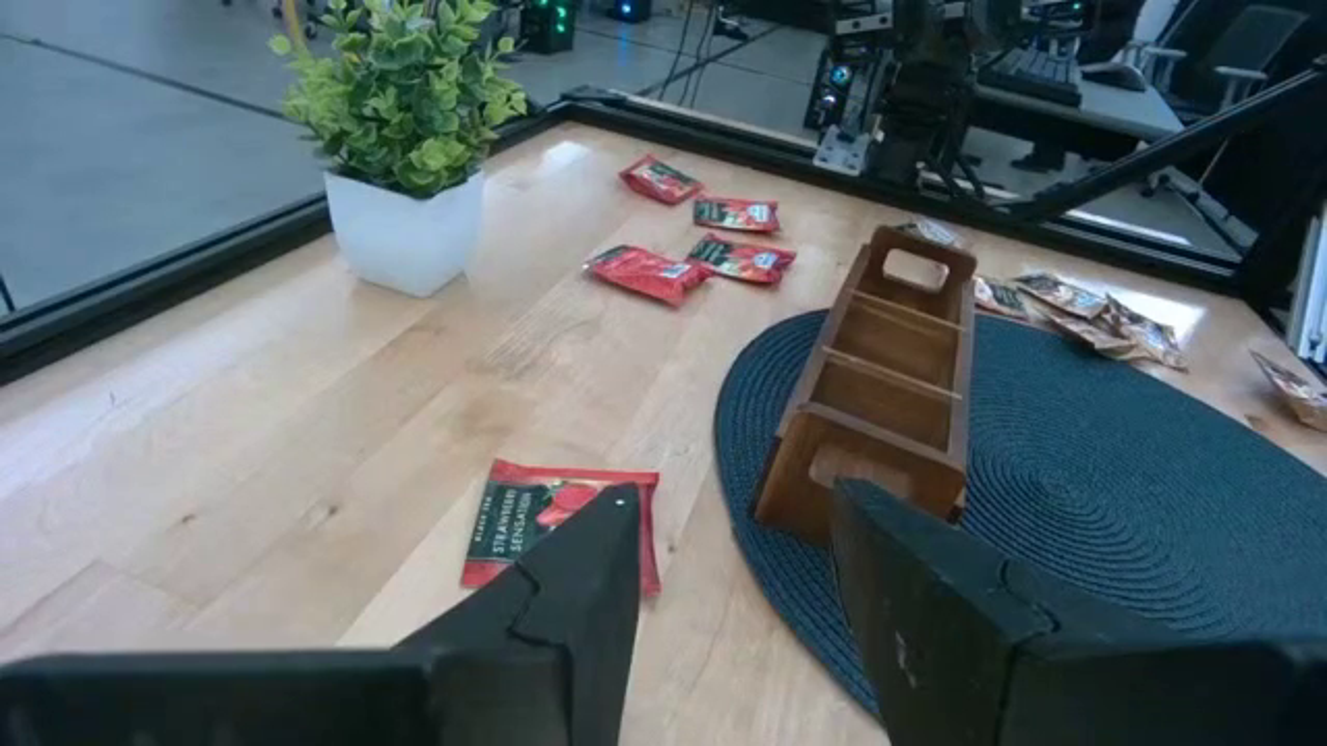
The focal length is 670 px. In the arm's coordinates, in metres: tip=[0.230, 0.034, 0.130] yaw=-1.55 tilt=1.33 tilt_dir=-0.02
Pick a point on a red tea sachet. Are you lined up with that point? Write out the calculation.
Red tea sachet: pixel (753, 262)
Going straight down, the gripper lands: below the image
Gap right in the image ≈ 0.077 m
Gap up in the image ≈ 0.400 m
Image right, in the arm's axes = (cos(yaw), sin(yaw)) = (cos(-1.55), sin(-1.55)) = (0.021, -1.000)
Image up, in the arm's axes = (-sin(yaw), cos(yaw)) = (1.000, 0.021)
Move = gap right × image right + gap up × image up = 0.077 × (0.021, -1.000) + 0.400 × (1.000, 0.021) = (0.402, -0.069) m
Target = tip + move = (0.230, 0.034) + (0.402, -0.069) = (0.632, -0.035) m
Distance to move = √(0.402² + (-0.069)²) = 0.408 m
Lined up (within 0.02 m)? 0.408 ≥ 0.02, so no
